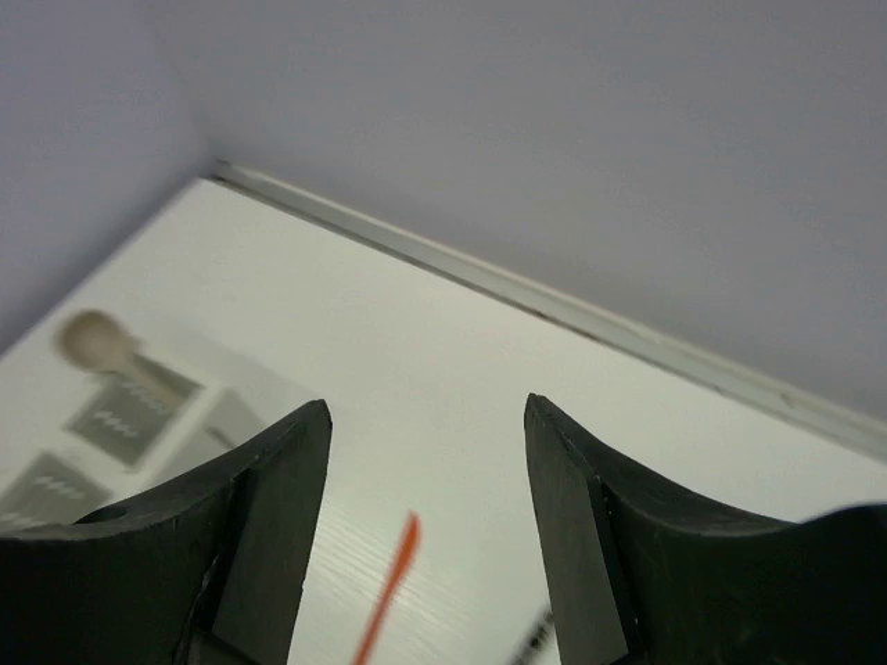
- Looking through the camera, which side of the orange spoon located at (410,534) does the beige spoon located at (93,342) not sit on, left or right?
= right
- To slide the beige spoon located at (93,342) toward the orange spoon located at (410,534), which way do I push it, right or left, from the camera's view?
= right
